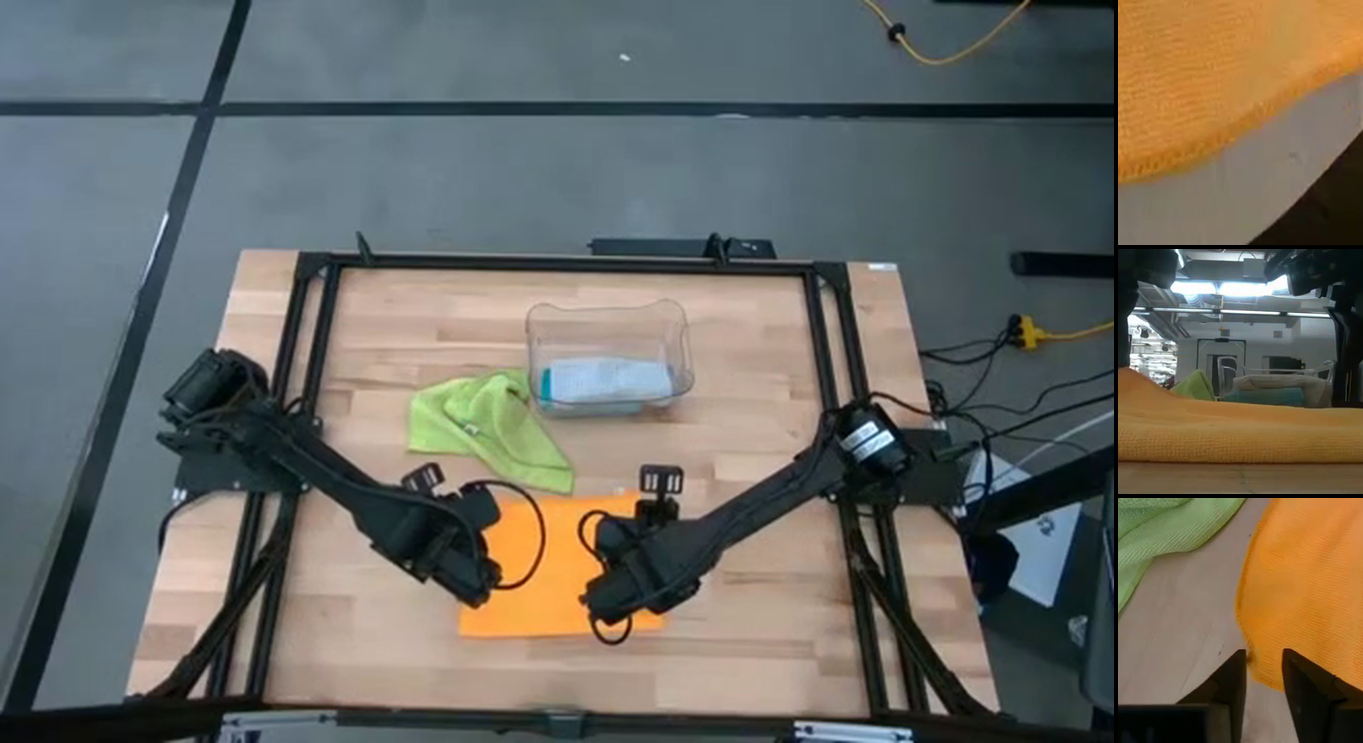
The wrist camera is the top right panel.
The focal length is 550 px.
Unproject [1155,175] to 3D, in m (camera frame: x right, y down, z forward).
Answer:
(-0.022, 0.014, 0.166)

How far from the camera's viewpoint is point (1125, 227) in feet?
0.557

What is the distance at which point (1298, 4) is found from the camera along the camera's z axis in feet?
0.517

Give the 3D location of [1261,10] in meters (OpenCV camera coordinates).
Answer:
(0.006, -0.031, 0.155)

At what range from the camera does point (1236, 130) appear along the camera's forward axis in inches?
6.30

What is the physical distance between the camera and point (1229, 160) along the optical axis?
172 millimetres

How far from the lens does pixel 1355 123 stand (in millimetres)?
180

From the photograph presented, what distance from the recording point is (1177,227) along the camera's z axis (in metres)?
0.175

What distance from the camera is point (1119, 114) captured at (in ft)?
0.494

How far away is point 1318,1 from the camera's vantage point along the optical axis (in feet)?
0.522

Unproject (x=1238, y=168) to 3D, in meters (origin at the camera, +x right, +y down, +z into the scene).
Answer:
(0.000, 0.014, 0.174)

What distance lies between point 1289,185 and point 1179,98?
0.050 meters

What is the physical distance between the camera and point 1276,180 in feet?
0.588
